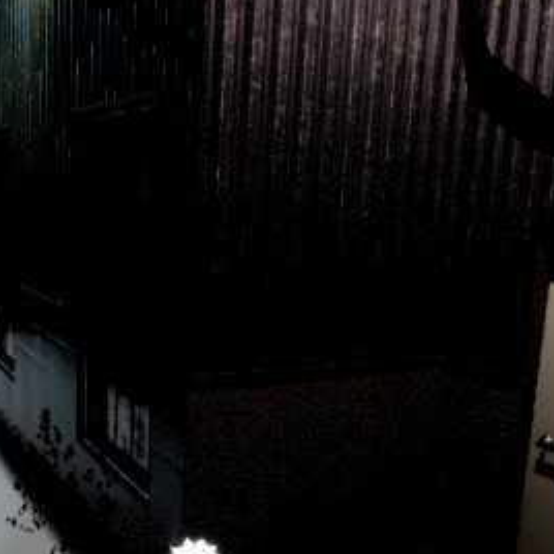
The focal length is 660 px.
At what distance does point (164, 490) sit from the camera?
4.11 metres

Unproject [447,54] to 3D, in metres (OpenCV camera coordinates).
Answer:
(1.19, -1.50, 4.52)

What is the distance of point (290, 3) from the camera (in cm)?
390

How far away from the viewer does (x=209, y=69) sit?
146 inches

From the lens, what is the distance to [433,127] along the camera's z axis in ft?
14.8

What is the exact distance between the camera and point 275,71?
389 cm

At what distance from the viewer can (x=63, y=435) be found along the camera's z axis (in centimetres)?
591

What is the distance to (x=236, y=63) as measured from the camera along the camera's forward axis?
3.77 meters

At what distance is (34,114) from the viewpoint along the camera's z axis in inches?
258

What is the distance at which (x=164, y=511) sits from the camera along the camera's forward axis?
4.11 meters
